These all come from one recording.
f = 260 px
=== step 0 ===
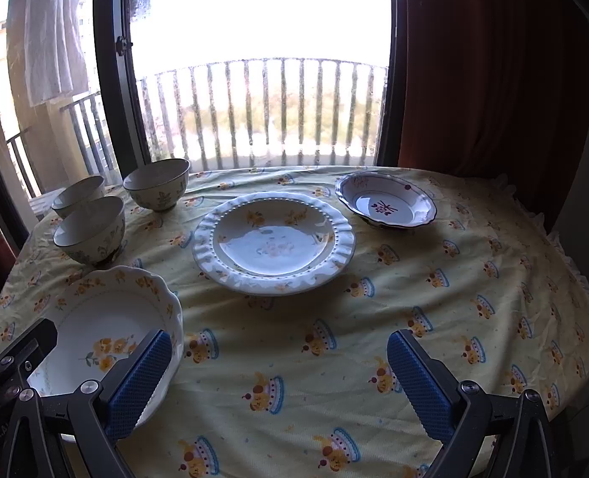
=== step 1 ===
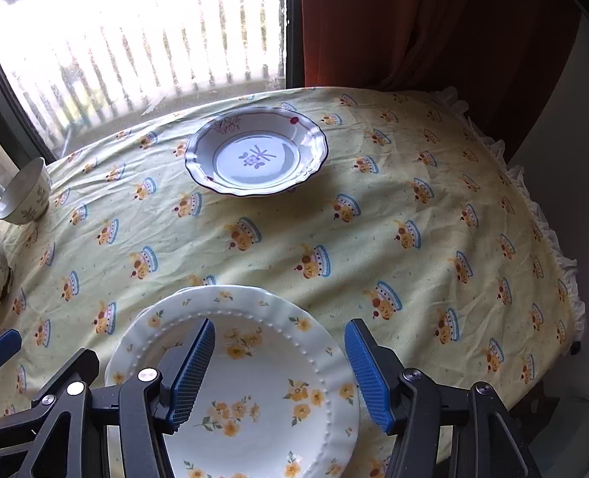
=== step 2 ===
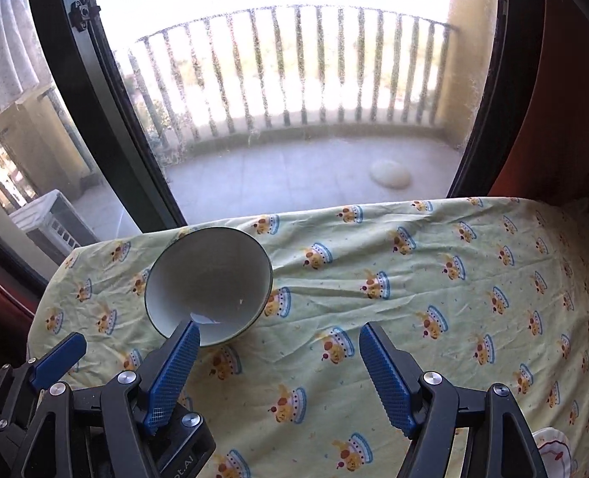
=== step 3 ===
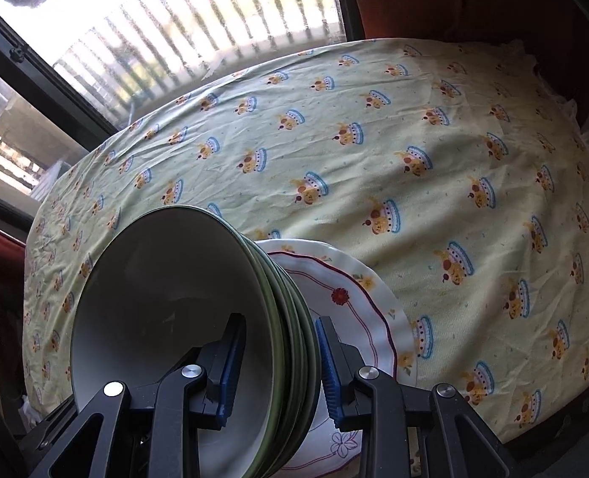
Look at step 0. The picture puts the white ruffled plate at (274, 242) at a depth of 34.7 cm.
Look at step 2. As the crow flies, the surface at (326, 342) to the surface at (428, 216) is 23.0 cm.
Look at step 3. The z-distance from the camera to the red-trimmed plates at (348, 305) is 16.7 cm.
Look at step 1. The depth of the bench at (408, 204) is 29.9 cm.
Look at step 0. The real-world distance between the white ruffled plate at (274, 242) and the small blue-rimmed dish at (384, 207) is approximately 21.0 cm.
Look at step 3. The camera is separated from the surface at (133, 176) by 34.9 cm.
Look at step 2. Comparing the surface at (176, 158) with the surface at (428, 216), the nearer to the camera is the surface at (428, 216).
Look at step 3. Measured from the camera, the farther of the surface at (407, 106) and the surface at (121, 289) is the surface at (407, 106).
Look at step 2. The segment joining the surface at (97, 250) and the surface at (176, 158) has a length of 24.5 cm.
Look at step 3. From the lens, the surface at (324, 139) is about 28.2 cm away.
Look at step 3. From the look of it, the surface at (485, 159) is 22.4 cm from the camera.
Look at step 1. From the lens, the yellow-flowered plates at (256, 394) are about 17.5 cm away.
